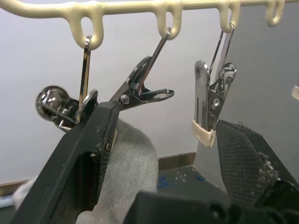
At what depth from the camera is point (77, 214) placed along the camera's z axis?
0.226ft

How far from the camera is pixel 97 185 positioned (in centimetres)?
7.0

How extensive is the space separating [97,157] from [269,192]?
0.057 meters

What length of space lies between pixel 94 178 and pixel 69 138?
1.7cm

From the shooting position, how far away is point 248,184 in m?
0.073

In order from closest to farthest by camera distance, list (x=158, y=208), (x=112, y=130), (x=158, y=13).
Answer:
(x=158, y=208) < (x=112, y=130) < (x=158, y=13)

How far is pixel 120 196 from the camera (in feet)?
0.422

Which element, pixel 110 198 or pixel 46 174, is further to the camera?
pixel 110 198

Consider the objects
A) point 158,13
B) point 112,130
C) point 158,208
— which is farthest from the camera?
point 158,13

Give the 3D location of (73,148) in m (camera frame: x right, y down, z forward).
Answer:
(-0.025, 0.012, 0.067)

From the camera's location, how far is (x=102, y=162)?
0.068 meters

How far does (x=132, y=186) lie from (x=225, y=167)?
64mm

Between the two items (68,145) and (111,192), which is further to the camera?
(111,192)

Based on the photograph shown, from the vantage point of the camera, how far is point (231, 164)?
0.282 feet

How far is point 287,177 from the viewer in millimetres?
61

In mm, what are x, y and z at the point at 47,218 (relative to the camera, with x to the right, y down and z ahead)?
(-27, 28, 54)

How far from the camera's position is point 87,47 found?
121 millimetres

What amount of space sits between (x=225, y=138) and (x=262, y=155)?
2.8cm

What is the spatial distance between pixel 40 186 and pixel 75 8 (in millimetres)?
89

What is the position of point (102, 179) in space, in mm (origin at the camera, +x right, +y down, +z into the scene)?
(-17, 25, 75)

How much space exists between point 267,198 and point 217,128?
0.156 ft

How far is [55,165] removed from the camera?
0.063m
